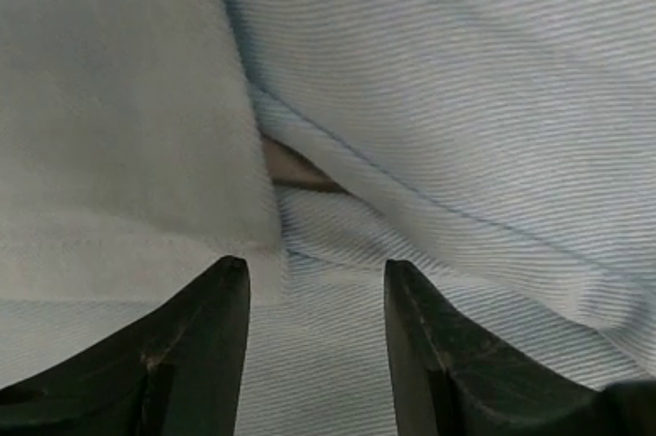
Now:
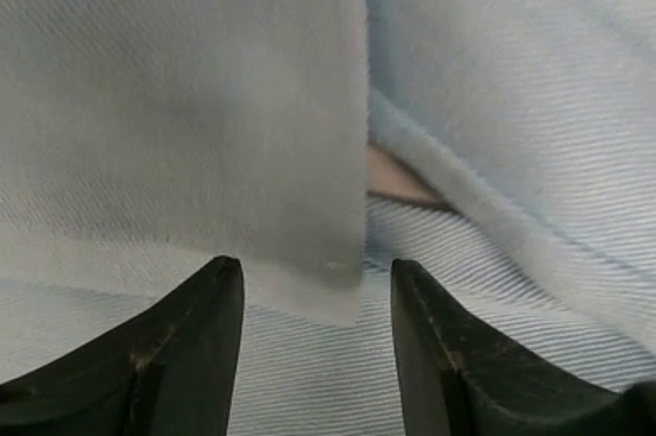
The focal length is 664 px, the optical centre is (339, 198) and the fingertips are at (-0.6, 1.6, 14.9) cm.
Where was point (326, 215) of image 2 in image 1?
[239, 206]
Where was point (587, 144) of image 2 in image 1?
[444, 115]
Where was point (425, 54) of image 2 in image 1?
[280, 46]
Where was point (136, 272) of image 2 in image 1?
[75, 278]
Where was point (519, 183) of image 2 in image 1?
[390, 158]
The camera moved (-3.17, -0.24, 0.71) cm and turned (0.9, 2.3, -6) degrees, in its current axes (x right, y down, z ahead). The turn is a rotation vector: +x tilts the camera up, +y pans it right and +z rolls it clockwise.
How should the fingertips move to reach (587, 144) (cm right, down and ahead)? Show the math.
Match in image 1: (444, 115)
Lens distortion: small
Corrected for the turn = (444, 115) rotated by (-0.9, -2.3, 6) degrees = (424, 136)
Parallax in x = 424 - 587 = -163 px
Pixels from centre = 424 - 339 = 85 px
Depth = (focal length × move right - pixels from centre × move ahead) / parallax = (664 × (-3.17) - 85 × 0.71) / (-163) = (-2104.88 - 60.35) / (-163) = -2165.23 / (-163) = 13.3 cm
Right of the camera = (x - centre x) × depth / focal length = (587 - 339) × 13.3 / 664 = 5.0 cm
Down from the camera = (y - centre y) × depth / focal length = (144 - 198) × 13.3 / 664 = -1.1 cm
From the fingertips = (right, down, depth) - fingertips = (5.0, -1.1, 13.3) - (-0.6, 1.6, 14.9) = (5.6, -2.7, -1.6) cm
Would closing now pinch that exact spot? no
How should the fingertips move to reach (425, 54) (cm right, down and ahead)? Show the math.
Match in image 1: (280, 46)
Lens distortion: small
Corrected for the turn = (280, 46) rotated by (-0.9, -2.3, 6) degrees = (269, 50)
Parallax in x = 269 - 425 = -156 px
Pixels from centre = 269 - 339 = -70 px
Depth = (focal length × move right - pixels from centre × move ahead) / parallax = (664 × (-3.17) - (-70) × 0.71) / (-156) = (-2104.88 - (-49.7)) / (-156) = -2055.18 / (-156) = 13.2 cm
Right of the camera = (x - centre x) × depth / focal length = (425 - 339) × 13.2 / 664 = 1.7 cm
Down from the camera = (y - centre y) × depth / focal length = (54 - 198) × 13.2 / 664 = -2.9 cm
From the fingertips = (right, down, depth) - fingertips = (1.7, -2.9, 13.2) - (-0.6, 1.6, 14.9) = (2.3, -4.5, -1.7) cm
Would closing now pinch that exact spot? no
